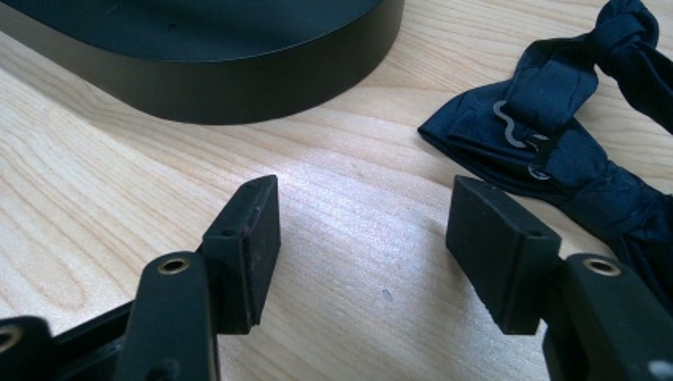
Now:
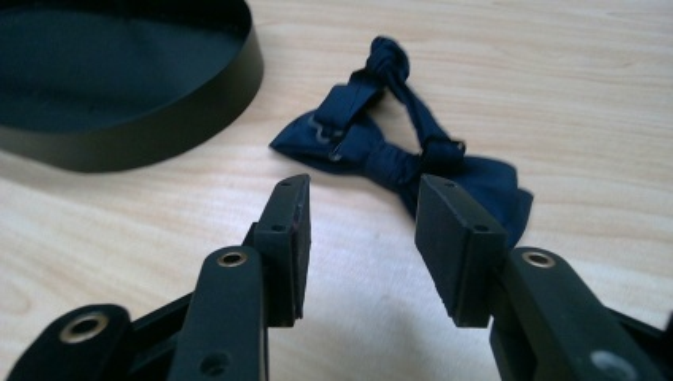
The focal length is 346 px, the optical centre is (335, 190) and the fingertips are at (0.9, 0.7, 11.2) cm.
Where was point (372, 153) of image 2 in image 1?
[596, 181]
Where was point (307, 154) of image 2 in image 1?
[483, 157]
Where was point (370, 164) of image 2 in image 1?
[585, 195]
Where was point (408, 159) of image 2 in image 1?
[661, 205]
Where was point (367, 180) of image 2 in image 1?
[559, 209]
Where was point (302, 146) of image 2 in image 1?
[485, 146]
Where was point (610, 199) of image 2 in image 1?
out of view
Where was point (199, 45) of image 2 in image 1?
out of view
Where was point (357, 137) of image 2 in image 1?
[576, 151]
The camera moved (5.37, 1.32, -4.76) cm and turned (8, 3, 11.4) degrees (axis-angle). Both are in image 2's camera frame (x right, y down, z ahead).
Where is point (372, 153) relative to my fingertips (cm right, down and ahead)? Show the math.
Match in image 1: (596, 181)
Lens distortion: small
With the camera's turn undone = (596, 181) rotated by (-8, -3, -11.4) degrees = (566, 181)
Shift in x = 566 - 372 = 194 px
Pixels from centre = 566 - 335 = 231 px
Depth = (focal length × move right - pixels from centre × move ahead) / shift = (346 × 5.37 - 231 × (-4.76)) / 194 = (1858.02 - (-1099.56)) / 194 = 2957.58 / 194 = 15.2 cm
Right of the camera = (x - centre x) × depth / focal length = (372 - 335) × 15.2 / 346 = 1.6 cm
Down from the camera = (y - centre y) × depth / focal length = (153 - 190) × 15.2 / 346 = -1.6 cm
From the fingertips = (right, down, depth) - fingertips = (1.6, -1.6, 15.2) - (0.9, 0.7, 11.2) = (0.7, -2.3, 4.0) cm
Between the fingers? no
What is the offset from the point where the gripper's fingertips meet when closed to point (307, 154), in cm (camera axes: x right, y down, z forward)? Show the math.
Match in image 1: (483, 157)
Lens distortion: small
With the camera's turn undone = (483, 157) rotated by (-8, -3, -11.4) degrees = (457, 179)
Shift in x = 457 - 307 = 150 px
Pixels from centre = 457 - 335 = 122 px
Depth = (focal length × move right - pixels from centre × move ahead) / shift = (346 × 5.37 - 122 × (-4.76)) / 150 = (1858.02 - (-580.72)) / 150 = 2438.74 / 150 = 16.3 cm
Right of the camera = (x - centre x) × depth / focal length = (307 - 335) × 16.3 / 346 = -1.3 cm
Down from the camera = (y - centre y) × depth / focal length = (154 - 190) × 16.3 / 346 = -1.7 cm
From the fingertips = (right, down, depth) - fingertips = (-1.3, -1.7, 16.3) - (0.9, 0.7, 11.2) = (-2.2, -2.4, 5.1) cm
Between the fingers? no
